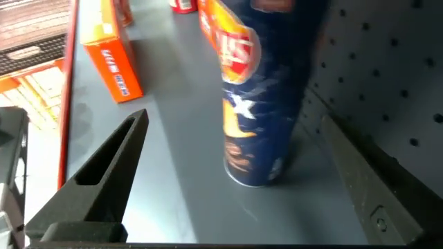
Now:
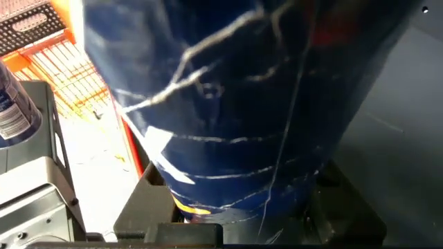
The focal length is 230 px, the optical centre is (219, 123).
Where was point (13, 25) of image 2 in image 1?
[8, 54]
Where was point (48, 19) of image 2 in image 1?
[41, 51]
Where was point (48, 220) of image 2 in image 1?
out of view
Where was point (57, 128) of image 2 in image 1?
[23, 155]
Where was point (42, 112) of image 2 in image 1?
[12, 138]
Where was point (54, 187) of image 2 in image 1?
[3, 214]
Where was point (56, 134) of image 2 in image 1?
[20, 159]
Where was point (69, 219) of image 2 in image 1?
[10, 245]
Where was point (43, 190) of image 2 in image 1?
out of view
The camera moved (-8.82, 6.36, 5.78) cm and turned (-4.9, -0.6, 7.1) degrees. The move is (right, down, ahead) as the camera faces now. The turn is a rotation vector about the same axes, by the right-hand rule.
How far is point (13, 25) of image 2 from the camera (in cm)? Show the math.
Same point in image 1: (8, 54)
Lens distortion: small
Corrected for the turn = (8, 54) rotated by (4.9, 0.6, -7.1) degrees = (-1, 60)
Shift in y = 60 - 25 = 35 px
Pixels from centre = 60 - 123 = -63 px
Depth = (focal length * move down - pixels from centre * move ahead) / shift = (230 * 6.36 - (-63) * 5.78) / 35 = (1462.8 - (-364.14)) / 35 = 1826.94 / 35 = 52.2 cm
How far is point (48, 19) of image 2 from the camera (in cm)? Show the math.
Same point in image 1: (41, 51)
Lens distortion: small
Corrected for the turn = (41, 51) rotated by (4.9, 0.6, -7.1) degrees = (31, 53)
Shift in y = 53 - 19 = 34 px
Pixels from centre = 53 - 123 = -70 px
Depth = (focal length * move down - pixels from centre * move ahead) / shift = (230 * 6.36 - (-70) * 5.78) / 34 = (1462.8 - (-404.6)) / 34 = 1867.4 / 34 = 54.9 cm
